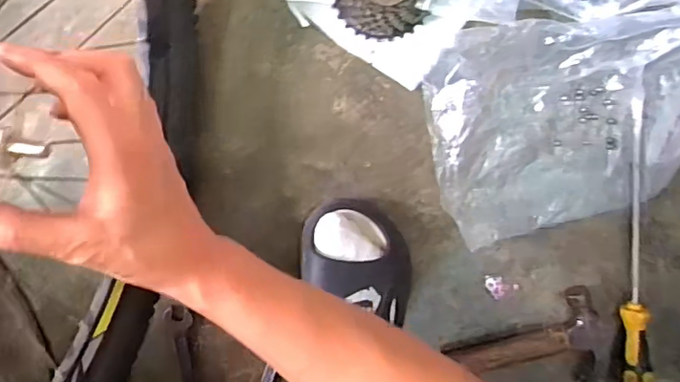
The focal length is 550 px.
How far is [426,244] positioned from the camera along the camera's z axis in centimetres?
63.6

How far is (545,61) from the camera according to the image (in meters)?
0.585

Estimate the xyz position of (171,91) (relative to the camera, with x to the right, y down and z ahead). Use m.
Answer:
(-0.170, -0.100, 0.537)

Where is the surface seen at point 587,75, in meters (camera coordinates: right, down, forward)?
(0.250, -0.119, 0.586)

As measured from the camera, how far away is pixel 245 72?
58.4cm

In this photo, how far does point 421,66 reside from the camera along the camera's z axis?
580 millimetres

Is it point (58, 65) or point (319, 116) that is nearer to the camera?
point (58, 65)

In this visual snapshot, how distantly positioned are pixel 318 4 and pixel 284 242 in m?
0.259

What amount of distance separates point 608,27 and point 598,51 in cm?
2.5

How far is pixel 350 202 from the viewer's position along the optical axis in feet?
1.915

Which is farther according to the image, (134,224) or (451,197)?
(451,197)

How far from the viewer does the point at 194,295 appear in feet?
1.080

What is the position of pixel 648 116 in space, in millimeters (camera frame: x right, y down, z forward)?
(304, -76, 580)

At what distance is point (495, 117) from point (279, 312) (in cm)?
35.8

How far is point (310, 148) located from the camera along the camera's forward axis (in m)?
0.605

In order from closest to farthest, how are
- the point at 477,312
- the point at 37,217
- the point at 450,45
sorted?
1. the point at 37,217
2. the point at 450,45
3. the point at 477,312

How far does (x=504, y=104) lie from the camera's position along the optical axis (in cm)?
59.4

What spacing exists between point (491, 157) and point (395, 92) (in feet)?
0.406

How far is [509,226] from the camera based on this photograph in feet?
2.033

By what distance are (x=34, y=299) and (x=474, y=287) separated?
515mm

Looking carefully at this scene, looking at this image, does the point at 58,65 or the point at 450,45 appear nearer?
the point at 58,65

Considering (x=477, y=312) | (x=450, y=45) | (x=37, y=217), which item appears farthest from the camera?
(x=477, y=312)

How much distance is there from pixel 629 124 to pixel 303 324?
428 millimetres
